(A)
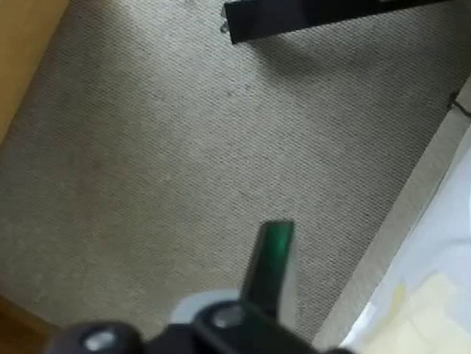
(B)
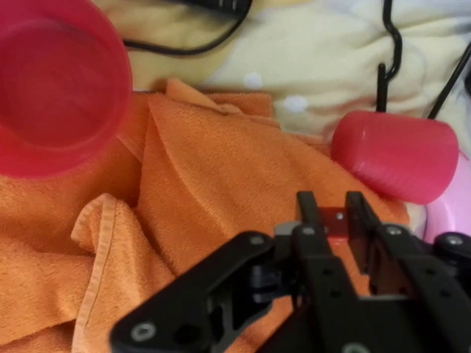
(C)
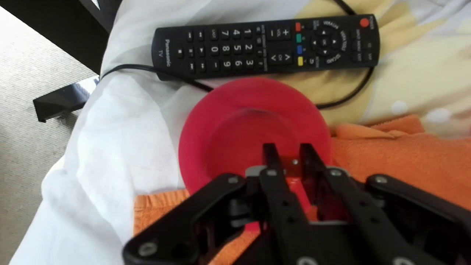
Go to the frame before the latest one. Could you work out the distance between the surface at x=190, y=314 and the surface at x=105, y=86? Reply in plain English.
About 0.7 feet apart.
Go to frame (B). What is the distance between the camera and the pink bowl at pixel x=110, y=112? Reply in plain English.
It's about 0.9 feet away.
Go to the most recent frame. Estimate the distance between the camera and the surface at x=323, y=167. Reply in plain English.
I'd estimate 0.4 feet.
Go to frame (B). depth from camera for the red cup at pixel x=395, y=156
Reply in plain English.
The camera is 0.9 feet from the red cup at pixel x=395, y=156.
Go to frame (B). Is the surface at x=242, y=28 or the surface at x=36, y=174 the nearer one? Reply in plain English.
The closer one is the surface at x=36, y=174.
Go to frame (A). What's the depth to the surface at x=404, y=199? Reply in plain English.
The surface at x=404, y=199 sits about 4.0 feet away.
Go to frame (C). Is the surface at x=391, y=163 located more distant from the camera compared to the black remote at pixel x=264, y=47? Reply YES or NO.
NO
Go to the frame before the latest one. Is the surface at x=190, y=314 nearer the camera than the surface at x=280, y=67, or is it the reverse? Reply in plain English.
The surface at x=190, y=314, I think.
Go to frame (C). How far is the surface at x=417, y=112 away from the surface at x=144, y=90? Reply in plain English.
The distance is about 0.9 feet.
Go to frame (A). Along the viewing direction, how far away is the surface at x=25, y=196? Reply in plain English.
The depth is 4.9 feet.
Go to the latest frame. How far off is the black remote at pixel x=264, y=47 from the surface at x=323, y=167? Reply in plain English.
They're about 0.5 feet apart.
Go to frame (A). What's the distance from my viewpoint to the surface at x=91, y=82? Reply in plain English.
It's about 4.7 feet away.
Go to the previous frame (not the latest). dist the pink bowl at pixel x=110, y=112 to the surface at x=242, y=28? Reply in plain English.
Close to 0.4 feet.
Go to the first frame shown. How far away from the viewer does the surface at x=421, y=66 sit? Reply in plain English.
Somewhere near 4.2 feet.
